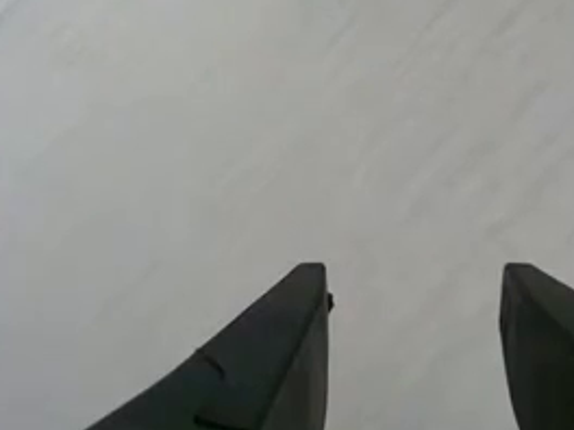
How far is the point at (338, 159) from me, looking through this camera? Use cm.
Roughly 26.4 centimetres.
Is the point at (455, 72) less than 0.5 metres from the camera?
Yep.
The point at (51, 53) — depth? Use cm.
Roughly 31.2 centimetres.
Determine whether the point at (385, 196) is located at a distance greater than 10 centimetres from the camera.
Yep.
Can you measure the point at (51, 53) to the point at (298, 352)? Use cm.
Roughly 27.0 centimetres.
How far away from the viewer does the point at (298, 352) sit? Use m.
Roughly 0.078 metres.
